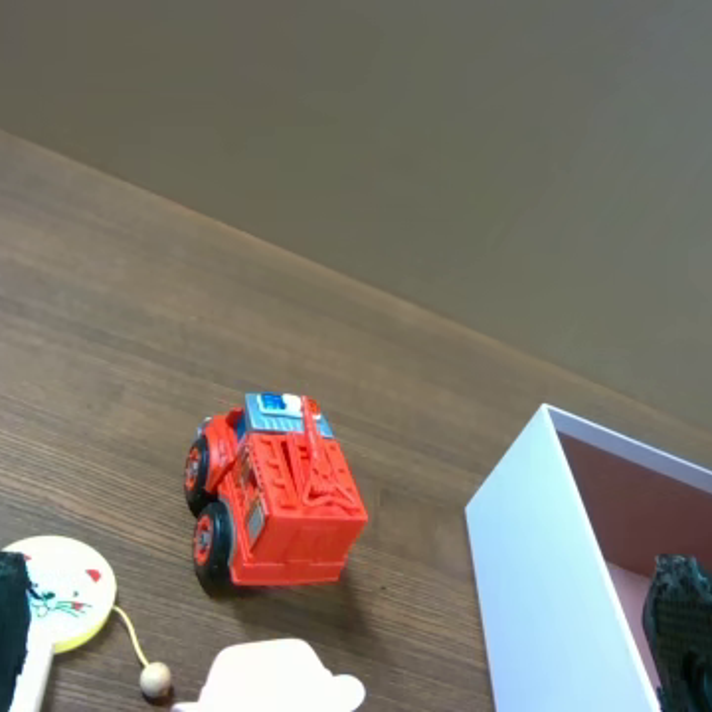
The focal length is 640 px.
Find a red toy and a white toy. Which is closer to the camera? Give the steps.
Red toy: pixel (271, 491), depth ≈ 25.7 cm
White toy: pixel (267, 675), depth ≈ 22.0 cm
Compare the depths: 22.0 < 25.7
Answer: white toy
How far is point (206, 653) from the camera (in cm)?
26.2
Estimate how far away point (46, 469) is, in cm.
30.3
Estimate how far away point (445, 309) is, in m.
0.644
